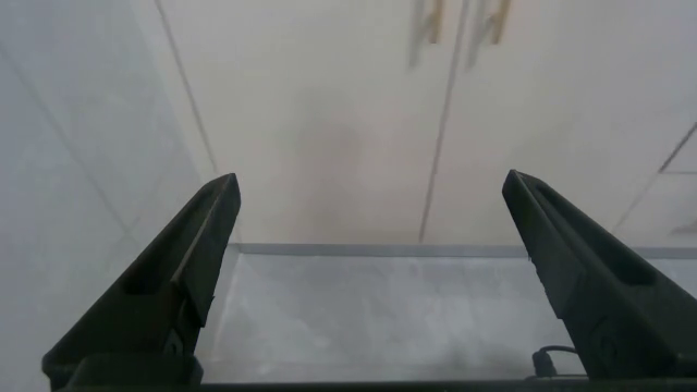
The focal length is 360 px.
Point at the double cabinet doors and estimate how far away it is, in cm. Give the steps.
Pixel: (326, 120)
Opposite edges: (200, 122), (684, 122)
Size in the image = 684 - 200 = 484 px
Real size ≈ 81.4 cm
Depth = focal length · real size / size in the image = 360 · 81.4 / 484 = 60.5 cm
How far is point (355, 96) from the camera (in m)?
0.556
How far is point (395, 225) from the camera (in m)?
0.762
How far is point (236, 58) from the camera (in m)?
0.516
